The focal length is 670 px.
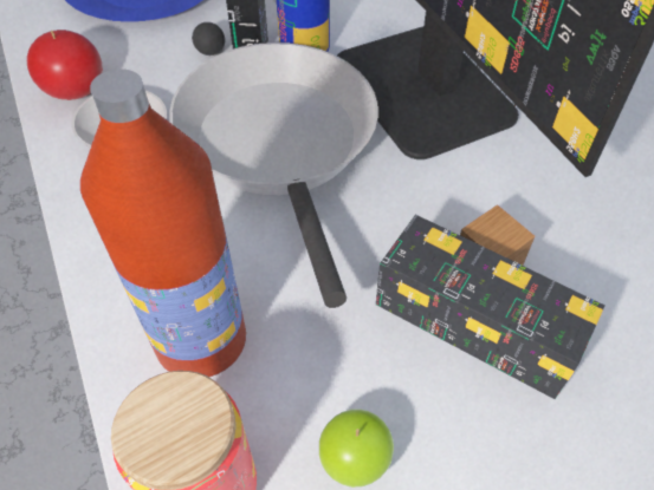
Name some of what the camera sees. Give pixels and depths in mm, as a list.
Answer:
- ball [208, 38]: 877 mm
- pan [280, 129]: 822 mm
- monitor [519, 14]: 633 mm

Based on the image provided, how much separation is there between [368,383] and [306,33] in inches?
18.48

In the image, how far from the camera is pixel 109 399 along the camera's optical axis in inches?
24.37

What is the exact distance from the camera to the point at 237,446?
46.6 centimetres

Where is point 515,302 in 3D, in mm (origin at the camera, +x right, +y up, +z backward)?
(169, -52, -588)

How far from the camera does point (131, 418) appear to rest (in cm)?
46.0

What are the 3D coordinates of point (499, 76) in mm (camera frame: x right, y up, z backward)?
(184, 180, -698)

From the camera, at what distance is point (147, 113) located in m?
0.42

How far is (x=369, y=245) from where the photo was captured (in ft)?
2.37

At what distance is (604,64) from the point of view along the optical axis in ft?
1.81

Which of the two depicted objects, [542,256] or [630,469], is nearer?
[630,469]

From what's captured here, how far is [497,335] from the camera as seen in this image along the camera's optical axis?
0.59 metres

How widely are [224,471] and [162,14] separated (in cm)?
69.3

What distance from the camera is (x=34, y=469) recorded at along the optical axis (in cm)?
130.8

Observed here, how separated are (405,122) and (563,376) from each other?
0.38 meters

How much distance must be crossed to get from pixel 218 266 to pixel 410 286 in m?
0.19
